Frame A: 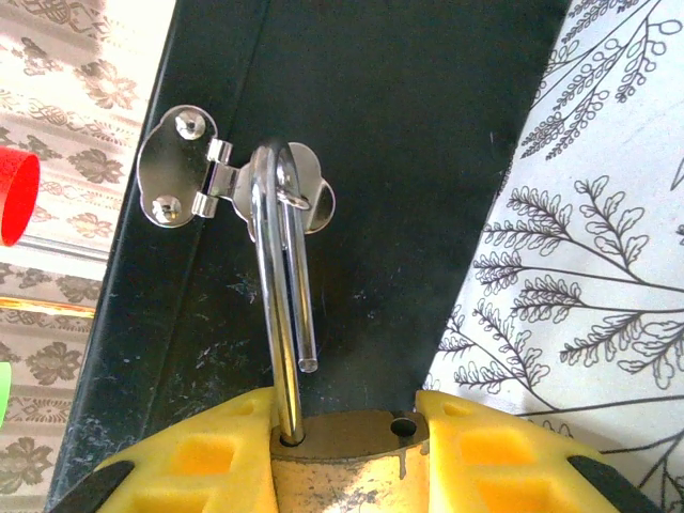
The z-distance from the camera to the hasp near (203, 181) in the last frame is 8.6 cm.
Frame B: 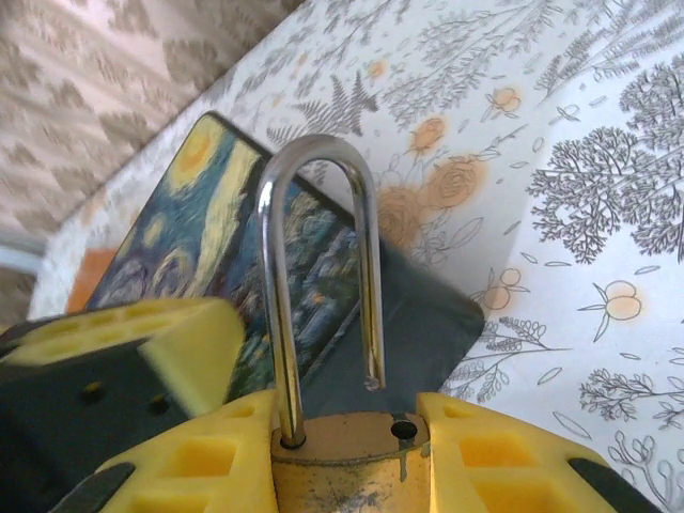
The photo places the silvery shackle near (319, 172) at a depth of 26.7 cm.
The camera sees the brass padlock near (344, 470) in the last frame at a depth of 7.2 cm.
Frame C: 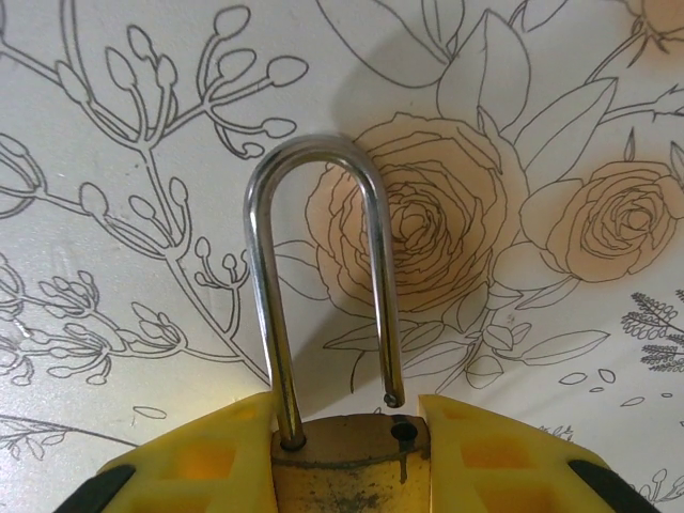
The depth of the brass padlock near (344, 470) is 7.2 cm.
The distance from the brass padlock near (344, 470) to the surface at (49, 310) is 6.1 cm.
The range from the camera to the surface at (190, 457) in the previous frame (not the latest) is 7.2 cm.
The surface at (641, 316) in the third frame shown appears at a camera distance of 9.3 cm.
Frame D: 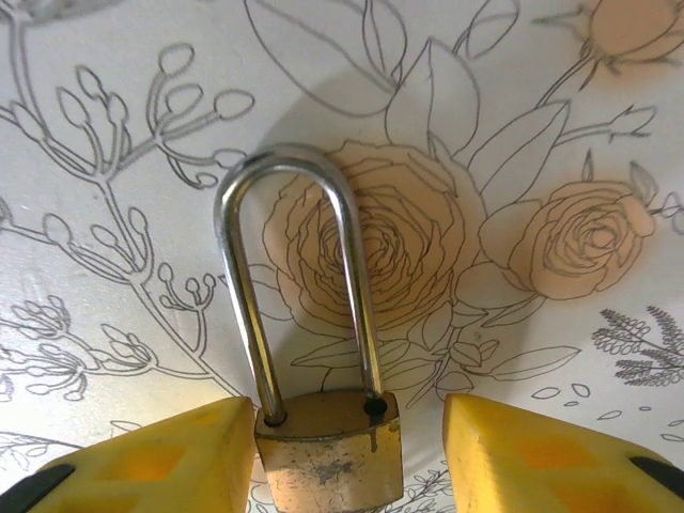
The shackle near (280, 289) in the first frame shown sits 7.2 cm from the camera.
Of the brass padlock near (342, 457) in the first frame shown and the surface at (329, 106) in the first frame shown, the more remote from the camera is the surface at (329, 106) in the first frame shown.
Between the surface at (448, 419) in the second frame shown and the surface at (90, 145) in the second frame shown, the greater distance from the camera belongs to the surface at (90, 145) in the second frame shown.
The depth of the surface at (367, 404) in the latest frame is 8.9 cm.
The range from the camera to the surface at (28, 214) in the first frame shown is 37.0 cm.
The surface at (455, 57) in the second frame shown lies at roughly 24.6 cm from the camera.
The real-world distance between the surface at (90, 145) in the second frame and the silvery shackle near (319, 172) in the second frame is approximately 42.5 cm.
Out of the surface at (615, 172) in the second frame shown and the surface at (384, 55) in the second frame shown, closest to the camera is the surface at (615, 172) in the second frame shown.
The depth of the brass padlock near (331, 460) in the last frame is 8.5 cm.
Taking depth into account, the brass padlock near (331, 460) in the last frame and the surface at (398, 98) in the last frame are 7.0 cm apart.
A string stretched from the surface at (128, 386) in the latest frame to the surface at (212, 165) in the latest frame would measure 5.3 cm.
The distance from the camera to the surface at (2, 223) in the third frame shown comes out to 6.8 cm.
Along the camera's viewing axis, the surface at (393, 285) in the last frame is 8.1 cm out.
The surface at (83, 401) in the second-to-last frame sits 8.6 cm from the camera.
